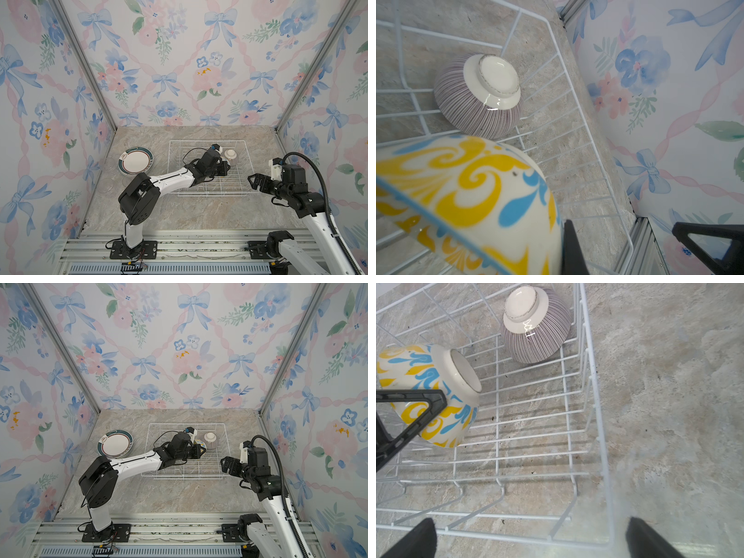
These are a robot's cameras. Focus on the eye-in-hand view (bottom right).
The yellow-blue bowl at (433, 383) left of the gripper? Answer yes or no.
yes

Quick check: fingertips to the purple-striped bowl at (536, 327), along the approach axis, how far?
22.9 centimeters

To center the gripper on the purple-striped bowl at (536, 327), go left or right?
right

